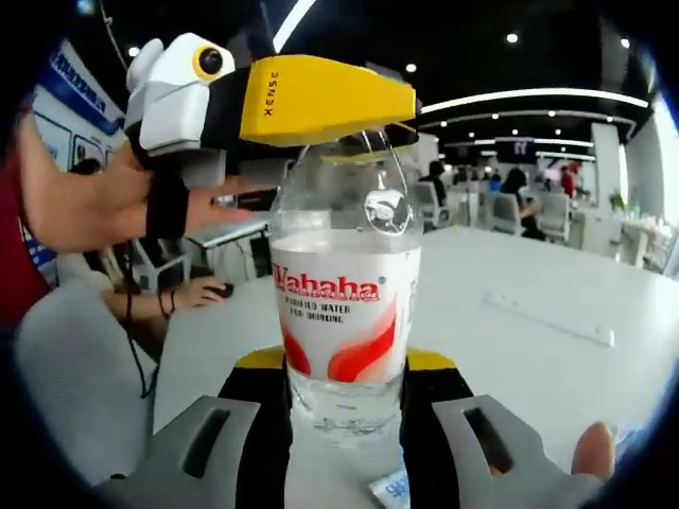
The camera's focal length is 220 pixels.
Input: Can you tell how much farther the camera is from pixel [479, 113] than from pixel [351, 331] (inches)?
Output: Pixel [479, 113] is farther by 134.9 inches.
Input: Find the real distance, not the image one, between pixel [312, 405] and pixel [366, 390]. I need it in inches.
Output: ~0.9 inches
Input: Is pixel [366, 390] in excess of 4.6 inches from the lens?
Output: No
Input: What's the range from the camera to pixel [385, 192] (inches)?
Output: Estimated at 2.6 inches.
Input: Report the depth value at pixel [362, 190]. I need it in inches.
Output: Maybe 2.5 inches.
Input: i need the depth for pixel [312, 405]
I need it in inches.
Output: Somewhere near 2.9 inches.
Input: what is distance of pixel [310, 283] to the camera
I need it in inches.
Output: Close to 2.5 inches.
